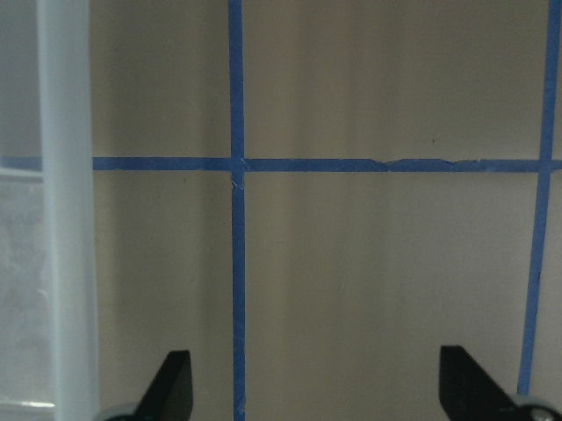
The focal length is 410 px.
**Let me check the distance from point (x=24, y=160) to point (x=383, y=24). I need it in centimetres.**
about 28.7 centimetres

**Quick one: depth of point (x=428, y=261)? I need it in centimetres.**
about 32.7 centimetres

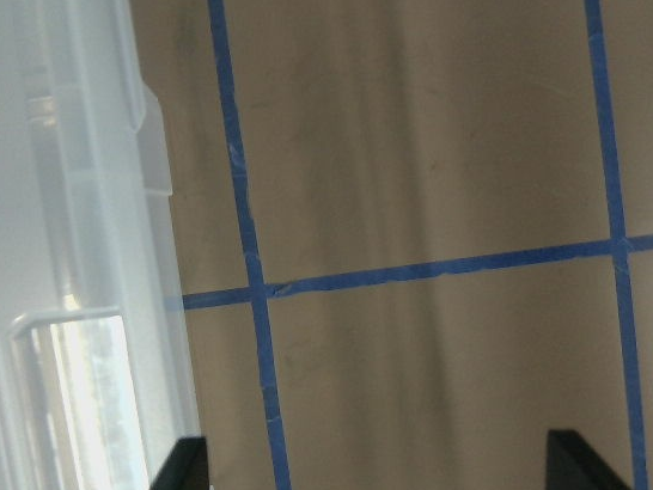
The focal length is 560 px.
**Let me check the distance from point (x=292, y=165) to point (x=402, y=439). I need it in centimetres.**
about 19.5 centimetres

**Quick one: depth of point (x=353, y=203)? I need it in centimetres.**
about 36.1 centimetres

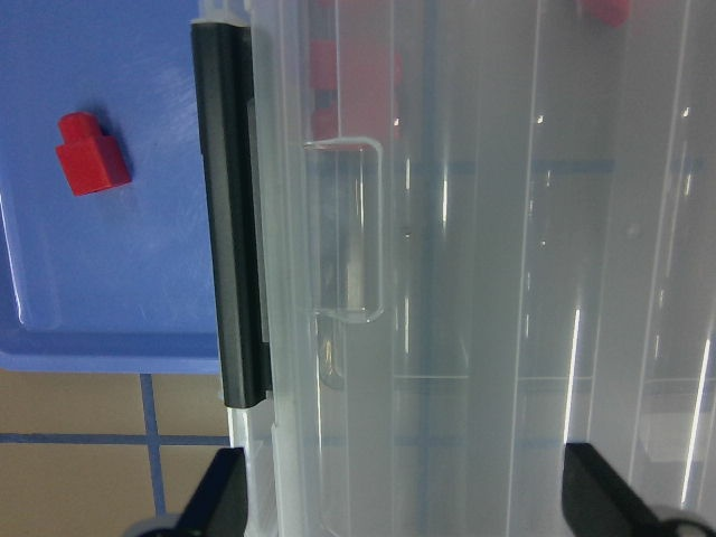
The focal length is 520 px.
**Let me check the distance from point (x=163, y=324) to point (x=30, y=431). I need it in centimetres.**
about 16.6 centimetres

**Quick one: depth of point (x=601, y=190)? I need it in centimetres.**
about 39.6 centimetres

